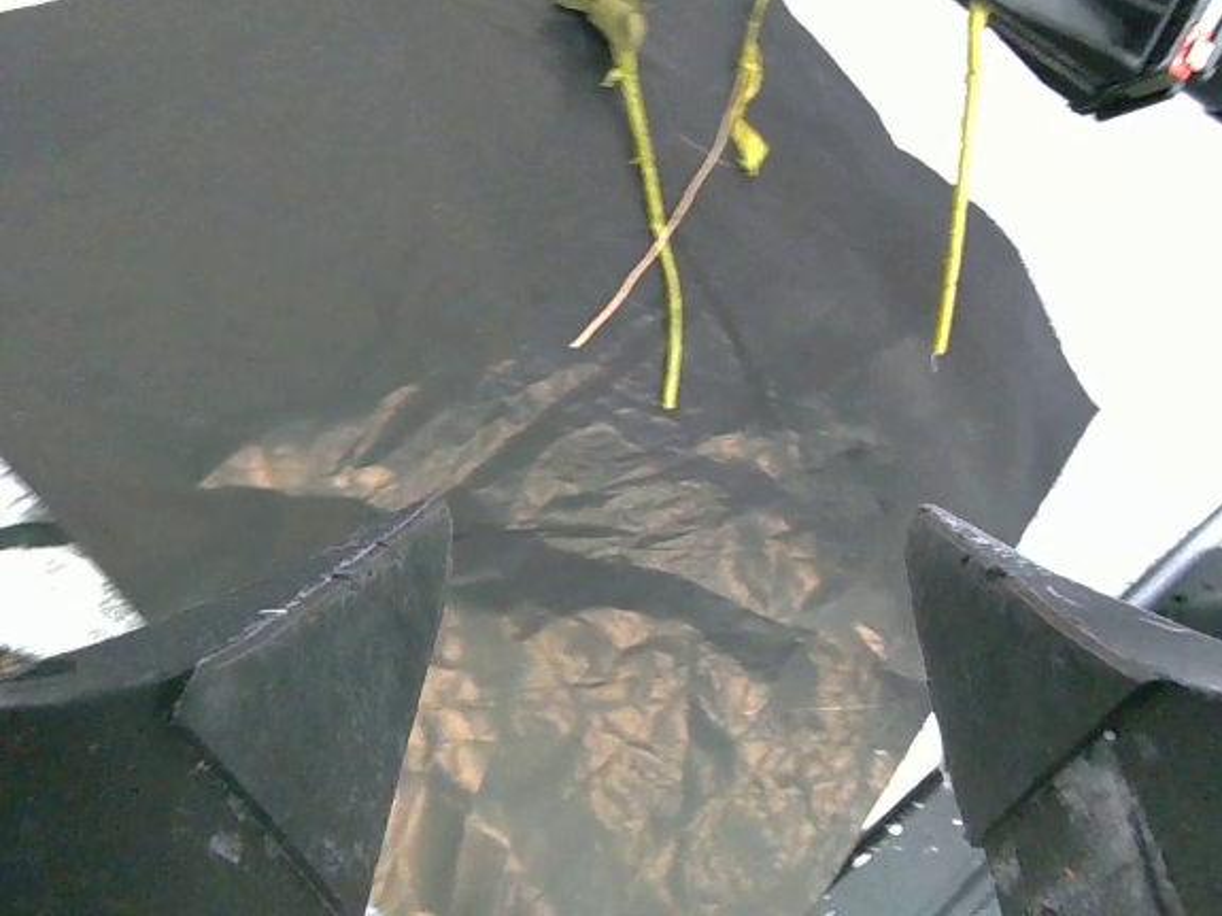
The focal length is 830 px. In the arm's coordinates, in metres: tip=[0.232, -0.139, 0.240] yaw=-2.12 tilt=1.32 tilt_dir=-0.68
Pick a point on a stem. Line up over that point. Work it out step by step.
Stem: pixel (630, 81)
Going straight down, the gripper lands at: (407, 662)
Gap right in the picture: about 0.077 m
Gap up in the picture: about 0.336 m
Picture right, in the arm's axes = (cos(yaw), sin(yaw)) = (cos(-2.12), sin(-2.12)) = (-0.522, -0.853)
Picture up, in the arm's axes = (-sin(yaw), cos(yaw)) = (0.853, -0.522)
Move = gap right * picture right + gap up * picture up = 0.077 * (-0.522, -0.853) + 0.336 * (0.853, -0.522) = (0.246, -0.241) m
Target = tip + move = (0.232, -0.139) + (0.246, -0.241) = (0.478, -0.380) m
Distance to move = sqrt(0.246^2 + (-0.241)^2) = 0.344 m
Lined up before the move (within 0.02 m)? 0.344 >= 0.02, so no
